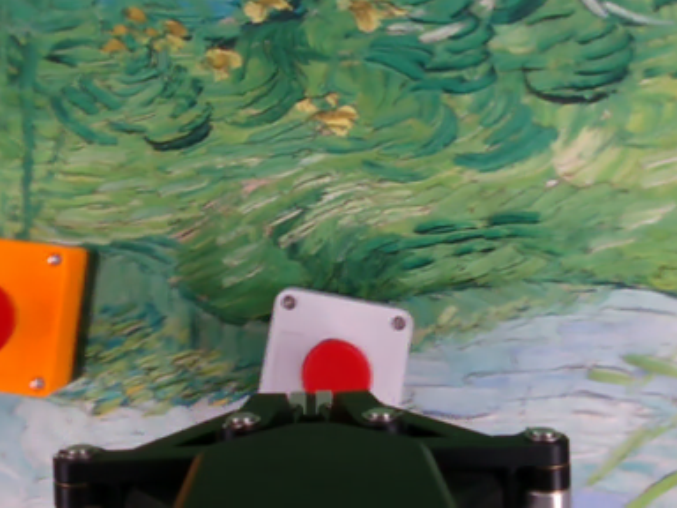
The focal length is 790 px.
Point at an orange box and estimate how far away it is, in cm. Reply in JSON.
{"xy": [2, 286], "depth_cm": 40.5}
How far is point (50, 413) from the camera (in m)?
0.463
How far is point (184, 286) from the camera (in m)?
0.472
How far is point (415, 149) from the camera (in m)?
0.483
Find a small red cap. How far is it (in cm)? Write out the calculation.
Pixel: (335, 366)
Endpoints: (304, 366), (369, 366)
Apparent span = 369 - 304 = 65 px
Actual span: about 3.1 cm
Distance = focal length * actual span / apparent span = 790 * 3.1 / 65 = 37.7 cm
